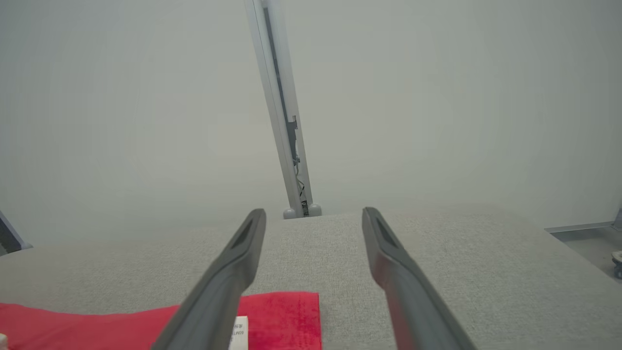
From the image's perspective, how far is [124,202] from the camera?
733 millimetres

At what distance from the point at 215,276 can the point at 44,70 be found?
889 millimetres

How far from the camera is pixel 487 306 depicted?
0.705ft

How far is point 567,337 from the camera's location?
0.181 metres

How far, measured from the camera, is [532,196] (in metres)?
0.660

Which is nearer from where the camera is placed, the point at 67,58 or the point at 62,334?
the point at 62,334

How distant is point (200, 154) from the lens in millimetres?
664

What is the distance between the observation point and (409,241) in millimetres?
316

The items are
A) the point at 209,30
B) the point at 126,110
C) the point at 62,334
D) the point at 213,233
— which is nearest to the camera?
the point at 62,334

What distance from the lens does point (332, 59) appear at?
55.9 centimetres

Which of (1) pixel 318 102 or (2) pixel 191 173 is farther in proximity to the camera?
(2) pixel 191 173

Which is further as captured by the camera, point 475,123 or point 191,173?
point 191,173

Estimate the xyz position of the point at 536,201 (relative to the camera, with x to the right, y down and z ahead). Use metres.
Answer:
(0.648, 0.025, 0.666)

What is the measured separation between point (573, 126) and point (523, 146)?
123mm

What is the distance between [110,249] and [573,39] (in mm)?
1038

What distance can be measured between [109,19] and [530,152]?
1083mm

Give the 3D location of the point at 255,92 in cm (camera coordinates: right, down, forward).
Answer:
(-13.7, -25.2, 59.5)

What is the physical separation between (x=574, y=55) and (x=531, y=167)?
272 mm

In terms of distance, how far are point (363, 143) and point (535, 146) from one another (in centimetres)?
44.2

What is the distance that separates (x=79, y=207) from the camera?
743mm

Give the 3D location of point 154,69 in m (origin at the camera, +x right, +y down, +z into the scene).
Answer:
(-0.381, -0.303, 0.576)

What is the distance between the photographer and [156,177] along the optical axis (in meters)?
0.696

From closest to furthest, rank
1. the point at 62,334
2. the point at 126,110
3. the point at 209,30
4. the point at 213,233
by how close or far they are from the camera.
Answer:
1. the point at 62,334
2. the point at 213,233
3. the point at 209,30
4. the point at 126,110
